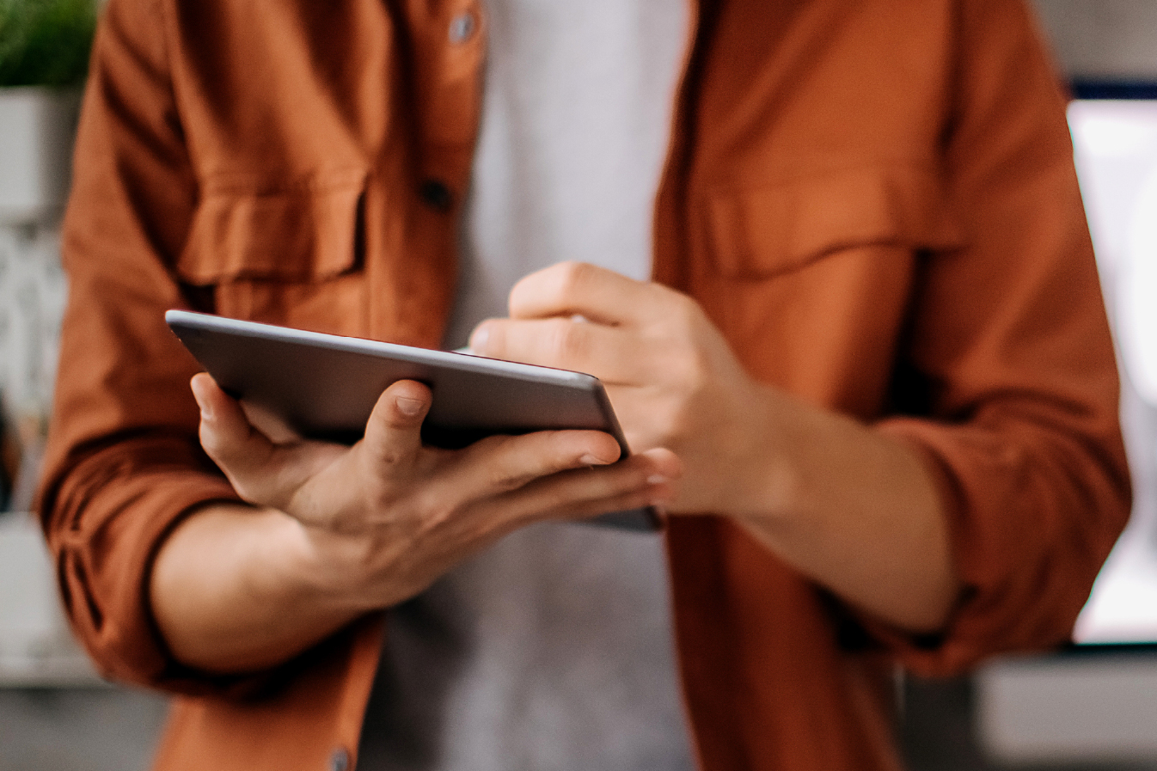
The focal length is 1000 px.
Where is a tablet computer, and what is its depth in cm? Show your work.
Location: (369, 368)
Edges: (171, 327), (621, 433)
Size in the image = sqrt((621 - 171)^2 + (433 - 327)^2) = 462 px
Actual size ≈ 18.0 cm
Distance from the camera = focal length * actual size / size in the image = 1000 * 18.0 / 462 = 39.0 cm
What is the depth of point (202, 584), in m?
0.56
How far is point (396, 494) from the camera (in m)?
0.44
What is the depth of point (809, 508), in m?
0.54
